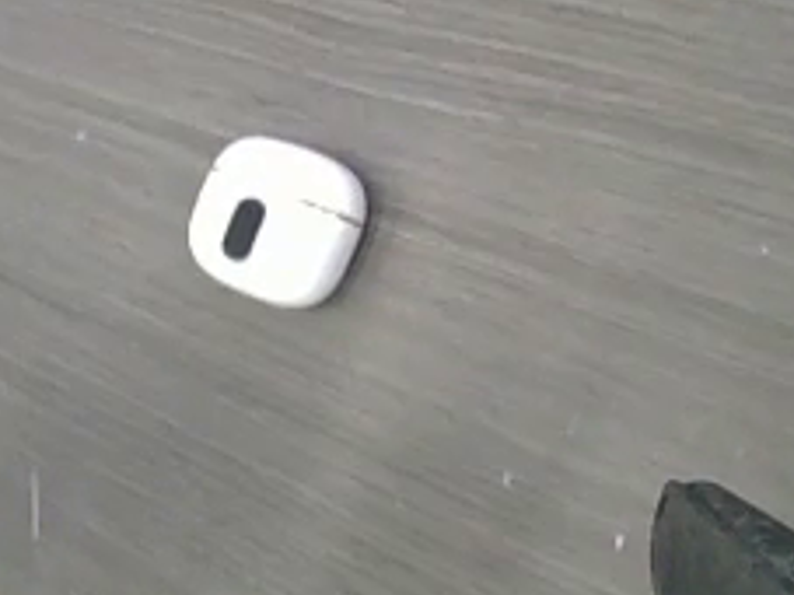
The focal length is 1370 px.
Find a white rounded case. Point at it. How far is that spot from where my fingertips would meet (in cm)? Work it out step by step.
Where the fingertips would meet: at (301, 517), depth ~ 14.9 cm
White rounded case: at (278, 222), depth ~ 38.1 cm
Forward = object depth - fingertip depth = 38.1 - 14.9 = 23.2 cm
Right of the fingertips ~ -1.1 cm
Down from the fingertips ~ -5.4 cm
Distance = sqrt(forward**2 + right**2 + down**2) = sqrt(23.2**2 + (-1.1)**2 + (-5.4)**2) = 23.8 cm
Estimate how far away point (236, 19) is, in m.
0.437
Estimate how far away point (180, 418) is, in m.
0.416
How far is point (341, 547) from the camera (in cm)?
37.5
